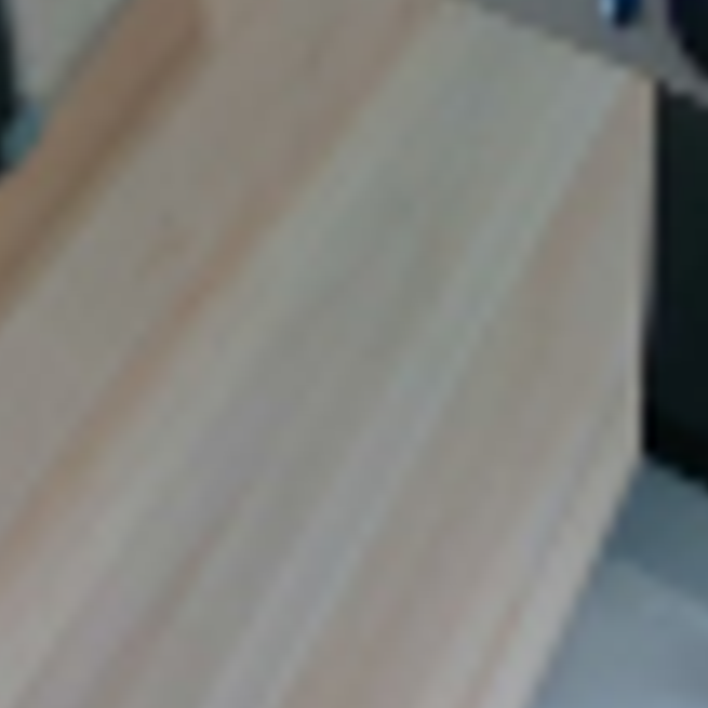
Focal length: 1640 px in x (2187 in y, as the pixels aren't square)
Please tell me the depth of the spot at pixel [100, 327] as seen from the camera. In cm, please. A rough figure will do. Somewhere near 39 centimetres.
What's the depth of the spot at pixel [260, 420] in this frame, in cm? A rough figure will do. I'd say 47 centimetres.
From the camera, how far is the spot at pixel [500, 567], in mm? 678 millimetres from the camera.
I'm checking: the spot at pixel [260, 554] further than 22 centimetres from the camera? yes
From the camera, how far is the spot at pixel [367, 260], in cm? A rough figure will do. Looks like 51 centimetres.
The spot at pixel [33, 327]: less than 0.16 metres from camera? no
